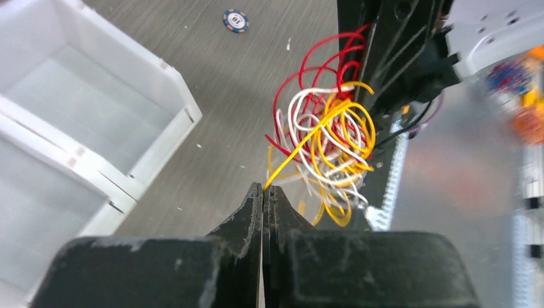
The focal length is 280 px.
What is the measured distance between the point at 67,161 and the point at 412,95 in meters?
0.448

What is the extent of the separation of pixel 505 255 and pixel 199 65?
67.7 centimetres

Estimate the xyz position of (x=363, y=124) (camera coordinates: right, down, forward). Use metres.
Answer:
(0.061, -0.020, 0.184)

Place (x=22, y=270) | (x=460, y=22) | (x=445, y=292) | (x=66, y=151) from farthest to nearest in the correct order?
(x=460, y=22), (x=22, y=270), (x=66, y=151), (x=445, y=292)

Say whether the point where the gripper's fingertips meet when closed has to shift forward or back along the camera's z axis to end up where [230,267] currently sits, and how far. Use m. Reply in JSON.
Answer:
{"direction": "back", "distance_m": 0.108}

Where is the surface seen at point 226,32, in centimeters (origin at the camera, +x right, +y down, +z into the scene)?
(-6.7, -18.3, 41.2)

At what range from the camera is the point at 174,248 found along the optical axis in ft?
0.108

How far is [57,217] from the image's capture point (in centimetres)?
27.0

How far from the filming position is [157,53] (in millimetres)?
359

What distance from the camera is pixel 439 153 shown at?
55.0cm

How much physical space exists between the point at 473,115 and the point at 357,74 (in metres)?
0.615

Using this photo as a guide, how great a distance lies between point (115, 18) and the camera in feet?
1.139

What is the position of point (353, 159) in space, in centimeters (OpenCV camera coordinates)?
(5.1, 0.3, 17.4)

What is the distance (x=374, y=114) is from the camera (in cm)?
48.9

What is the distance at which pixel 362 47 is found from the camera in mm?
175

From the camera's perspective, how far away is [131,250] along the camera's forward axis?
3.3 centimetres

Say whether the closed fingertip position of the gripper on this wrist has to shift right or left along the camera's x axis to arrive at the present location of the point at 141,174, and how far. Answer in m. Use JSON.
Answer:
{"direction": "left", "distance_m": 0.127}

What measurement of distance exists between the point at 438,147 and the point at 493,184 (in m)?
0.177

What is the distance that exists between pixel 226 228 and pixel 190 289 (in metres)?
0.057

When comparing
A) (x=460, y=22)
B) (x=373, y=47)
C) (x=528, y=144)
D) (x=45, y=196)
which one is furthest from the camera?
(x=528, y=144)

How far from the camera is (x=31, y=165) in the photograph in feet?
0.892

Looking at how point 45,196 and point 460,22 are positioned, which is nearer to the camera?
point 45,196

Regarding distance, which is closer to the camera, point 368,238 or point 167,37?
point 368,238

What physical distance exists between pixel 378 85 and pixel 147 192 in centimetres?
26.2

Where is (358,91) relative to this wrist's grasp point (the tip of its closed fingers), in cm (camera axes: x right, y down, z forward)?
(6.1, -6.0, 3.5)

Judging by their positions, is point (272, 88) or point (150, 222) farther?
point (272, 88)

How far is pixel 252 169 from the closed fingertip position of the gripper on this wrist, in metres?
0.225
